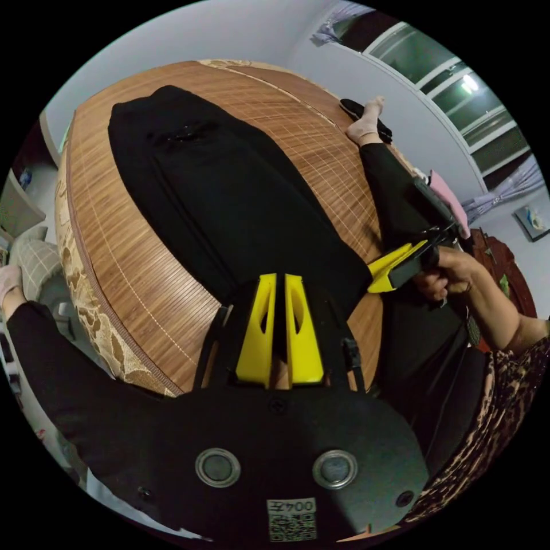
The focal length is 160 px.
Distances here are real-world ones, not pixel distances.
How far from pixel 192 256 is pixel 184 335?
10.6cm

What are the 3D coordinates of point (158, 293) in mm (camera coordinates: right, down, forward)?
(-163, 17, 186)

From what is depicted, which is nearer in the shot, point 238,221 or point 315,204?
point 238,221

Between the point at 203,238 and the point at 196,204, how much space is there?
1.96 inches

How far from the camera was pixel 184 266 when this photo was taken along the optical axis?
0.205 meters

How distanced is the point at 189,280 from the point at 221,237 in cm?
7.5

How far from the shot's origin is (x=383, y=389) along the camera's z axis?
278 millimetres

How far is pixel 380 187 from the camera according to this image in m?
0.427

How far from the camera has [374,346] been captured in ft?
1.104

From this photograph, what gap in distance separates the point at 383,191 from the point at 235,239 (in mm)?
518

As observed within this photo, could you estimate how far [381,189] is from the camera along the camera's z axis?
426mm

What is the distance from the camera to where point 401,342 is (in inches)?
11.71

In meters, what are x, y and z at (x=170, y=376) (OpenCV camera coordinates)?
(-0.146, 0.129, 0.168)

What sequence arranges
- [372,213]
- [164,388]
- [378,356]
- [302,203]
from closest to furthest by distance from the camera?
[164,388], [302,203], [378,356], [372,213]

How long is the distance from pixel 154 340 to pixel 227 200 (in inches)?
8.56

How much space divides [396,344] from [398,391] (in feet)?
0.365

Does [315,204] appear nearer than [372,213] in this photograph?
Yes

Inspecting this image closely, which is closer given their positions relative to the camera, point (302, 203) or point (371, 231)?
point (302, 203)

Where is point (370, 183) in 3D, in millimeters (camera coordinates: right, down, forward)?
(334, -352, 464)

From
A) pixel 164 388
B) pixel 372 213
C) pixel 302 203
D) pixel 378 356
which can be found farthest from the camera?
pixel 372 213

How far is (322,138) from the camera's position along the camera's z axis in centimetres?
43.1

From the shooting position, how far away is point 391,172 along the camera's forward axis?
40.7 centimetres

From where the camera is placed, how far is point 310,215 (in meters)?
0.258
